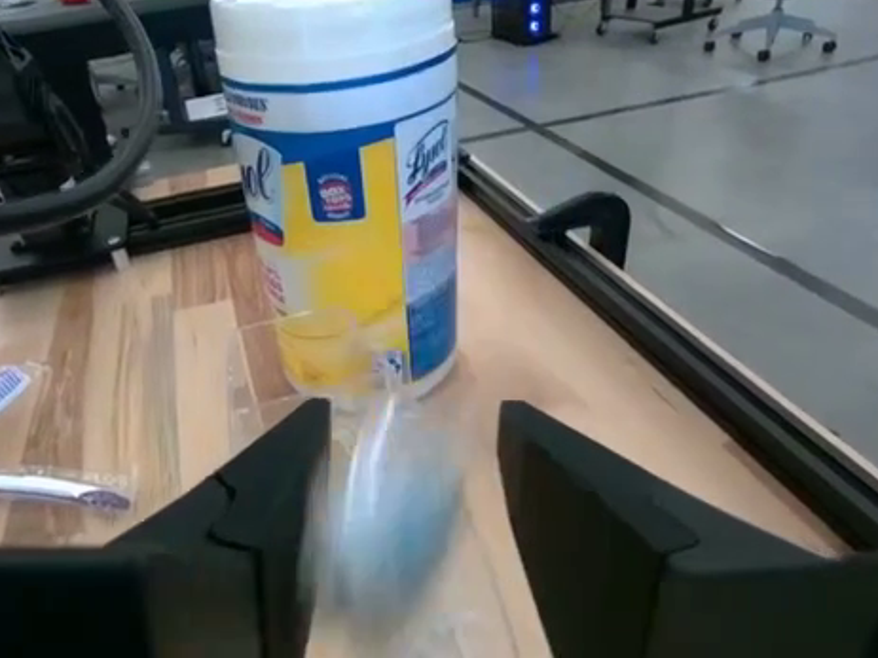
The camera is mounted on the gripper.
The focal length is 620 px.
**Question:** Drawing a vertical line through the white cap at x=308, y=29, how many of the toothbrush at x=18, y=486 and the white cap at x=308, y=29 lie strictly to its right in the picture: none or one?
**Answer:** none

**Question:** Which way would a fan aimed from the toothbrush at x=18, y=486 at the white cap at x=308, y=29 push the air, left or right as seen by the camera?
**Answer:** right

